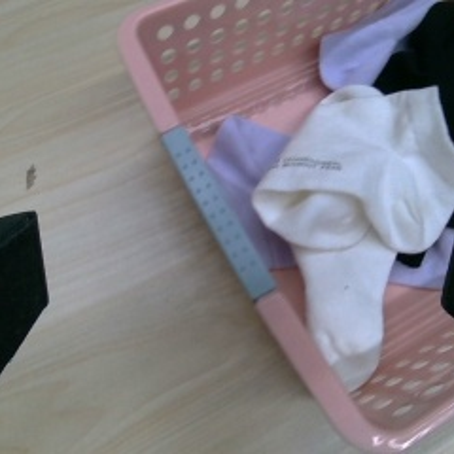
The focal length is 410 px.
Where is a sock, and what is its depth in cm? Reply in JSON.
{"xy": [356, 50], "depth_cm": 26.2}
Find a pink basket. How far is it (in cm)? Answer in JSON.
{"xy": [222, 53], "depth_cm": 24.2}
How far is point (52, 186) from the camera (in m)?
0.255
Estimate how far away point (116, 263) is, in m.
0.240
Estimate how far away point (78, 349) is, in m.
0.225
